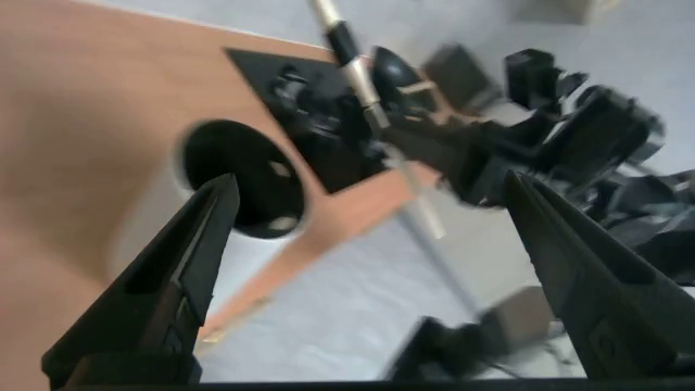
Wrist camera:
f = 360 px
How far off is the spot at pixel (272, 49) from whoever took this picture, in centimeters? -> About 93 centimeters from the camera.
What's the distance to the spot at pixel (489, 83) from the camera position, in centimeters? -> Looks like 179 centimeters.
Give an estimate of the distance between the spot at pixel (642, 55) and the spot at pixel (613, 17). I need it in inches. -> Somewhere around 11 inches.
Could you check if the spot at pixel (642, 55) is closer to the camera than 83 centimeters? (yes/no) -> no
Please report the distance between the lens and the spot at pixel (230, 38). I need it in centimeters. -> Looks like 83 centimeters.
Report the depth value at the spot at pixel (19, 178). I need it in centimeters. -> 38 centimeters or so.
